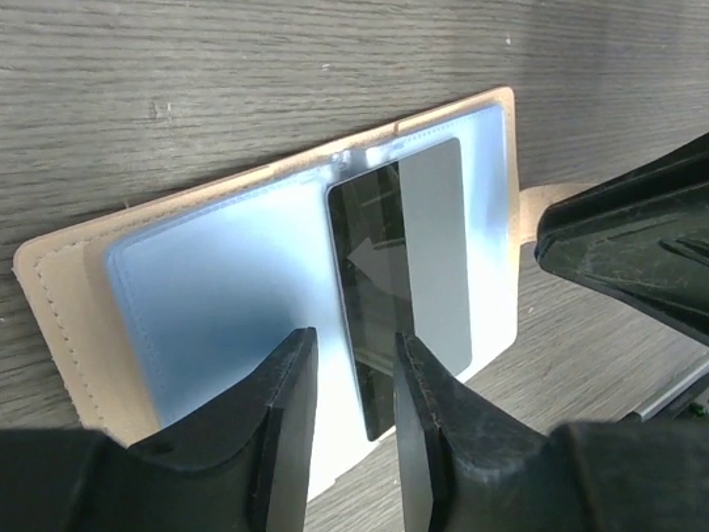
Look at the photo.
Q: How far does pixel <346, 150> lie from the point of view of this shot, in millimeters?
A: 152
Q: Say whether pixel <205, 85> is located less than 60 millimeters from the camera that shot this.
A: No.
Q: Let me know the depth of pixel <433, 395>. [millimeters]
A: 97
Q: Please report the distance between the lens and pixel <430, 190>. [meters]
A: 0.173
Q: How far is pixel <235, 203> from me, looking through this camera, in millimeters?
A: 132
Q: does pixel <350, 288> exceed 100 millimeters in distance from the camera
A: Yes.
